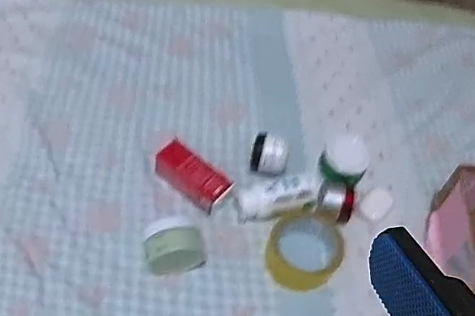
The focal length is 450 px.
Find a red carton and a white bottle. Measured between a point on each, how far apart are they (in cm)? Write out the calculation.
Red carton: at (192, 168), depth ~ 56.8 cm
White bottle: at (274, 197), depth ~ 54.2 cm
Offset in the image plane ~ 10.7 cm
Depth offset = 56.8 - 54.2 = 2.6 cm
Straight-line distance = sqrt(offset in the image plane**2 + depth offset**2) = sqrt(10.7**2 + 2.6**2) = 11.0 cm
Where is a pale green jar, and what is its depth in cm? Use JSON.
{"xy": [174, 247], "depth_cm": 47.3}
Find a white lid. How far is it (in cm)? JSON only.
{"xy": [345, 160], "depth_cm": 57.2}
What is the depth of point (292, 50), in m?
0.786
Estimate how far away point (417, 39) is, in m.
0.822
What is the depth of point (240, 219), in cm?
55.9
